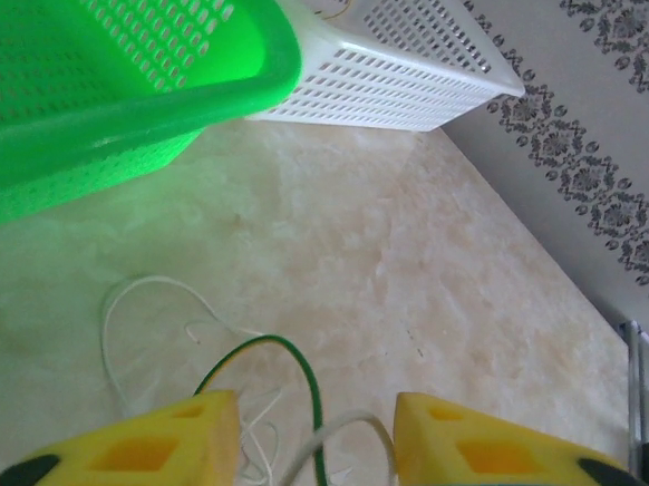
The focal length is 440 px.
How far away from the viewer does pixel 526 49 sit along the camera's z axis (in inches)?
21.81

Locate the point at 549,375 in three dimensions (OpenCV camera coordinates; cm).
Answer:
(20.0, 11.8, 39.0)

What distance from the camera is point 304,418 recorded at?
0.729 ft

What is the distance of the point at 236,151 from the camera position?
0.30 meters

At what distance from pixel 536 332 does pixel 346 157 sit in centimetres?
24.6

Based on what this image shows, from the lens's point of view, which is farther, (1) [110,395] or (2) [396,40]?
(2) [396,40]

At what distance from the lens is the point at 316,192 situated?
0.33m

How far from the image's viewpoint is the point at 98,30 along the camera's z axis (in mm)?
265

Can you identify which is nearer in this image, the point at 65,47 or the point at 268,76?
the point at 268,76

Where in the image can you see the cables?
[254,423]

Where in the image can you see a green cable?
(311, 375)

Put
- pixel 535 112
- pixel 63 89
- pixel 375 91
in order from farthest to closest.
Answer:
pixel 535 112
pixel 375 91
pixel 63 89

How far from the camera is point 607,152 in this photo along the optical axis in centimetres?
54.6

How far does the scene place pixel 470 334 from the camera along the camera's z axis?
35.1cm

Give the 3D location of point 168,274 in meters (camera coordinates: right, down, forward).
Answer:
(-0.079, 0.016, 0.220)

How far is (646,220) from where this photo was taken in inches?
21.61

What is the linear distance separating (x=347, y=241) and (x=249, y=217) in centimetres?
8.1

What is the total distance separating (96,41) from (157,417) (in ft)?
0.87

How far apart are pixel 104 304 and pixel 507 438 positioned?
17.7 centimetres
